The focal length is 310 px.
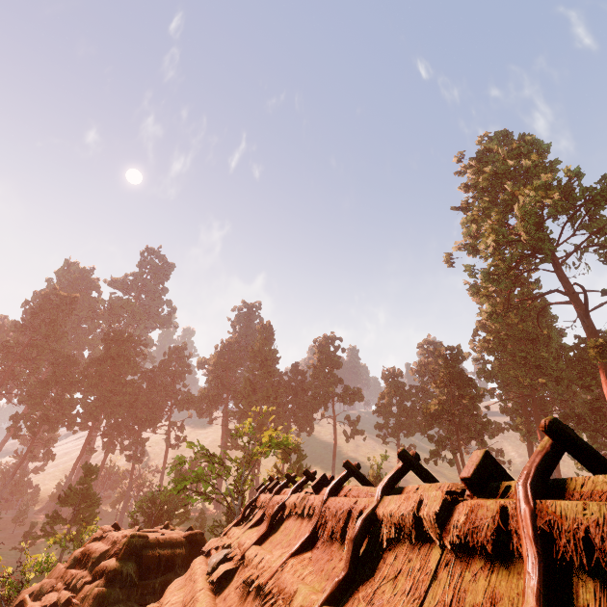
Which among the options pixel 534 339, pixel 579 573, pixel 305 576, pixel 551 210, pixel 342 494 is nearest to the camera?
pixel 579 573

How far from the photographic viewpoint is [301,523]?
5.40 meters

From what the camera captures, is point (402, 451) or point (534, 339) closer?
point (402, 451)

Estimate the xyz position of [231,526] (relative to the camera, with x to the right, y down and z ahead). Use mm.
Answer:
(-2120, 6605, 9093)

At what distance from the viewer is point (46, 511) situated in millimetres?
51017

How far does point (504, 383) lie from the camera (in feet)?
151

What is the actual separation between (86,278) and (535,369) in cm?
9193

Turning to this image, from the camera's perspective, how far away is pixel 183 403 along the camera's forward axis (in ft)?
185

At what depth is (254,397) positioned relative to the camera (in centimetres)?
5680

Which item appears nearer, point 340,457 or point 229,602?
point 229,602

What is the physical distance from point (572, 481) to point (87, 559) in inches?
622

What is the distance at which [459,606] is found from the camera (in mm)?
1996

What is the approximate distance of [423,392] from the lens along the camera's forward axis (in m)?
54.4

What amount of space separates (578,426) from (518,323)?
14.8 meters

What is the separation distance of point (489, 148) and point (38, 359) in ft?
256

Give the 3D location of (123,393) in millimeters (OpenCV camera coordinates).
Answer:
(-29512, 14909, 50679)

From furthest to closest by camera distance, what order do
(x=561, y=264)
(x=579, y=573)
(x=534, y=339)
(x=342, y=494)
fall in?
(x=534, y=339) > (x=561, y=264) > (x=342, y=494) > (x=579, y=573)

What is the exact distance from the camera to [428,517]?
261 centimetres

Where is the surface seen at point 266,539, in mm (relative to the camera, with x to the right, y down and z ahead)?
(-745, 4739, 6175)

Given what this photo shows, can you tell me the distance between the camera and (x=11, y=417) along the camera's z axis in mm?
44964

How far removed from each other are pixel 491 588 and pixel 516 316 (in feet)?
152

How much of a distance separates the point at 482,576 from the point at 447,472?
3595 inches

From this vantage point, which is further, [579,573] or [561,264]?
[561,264]
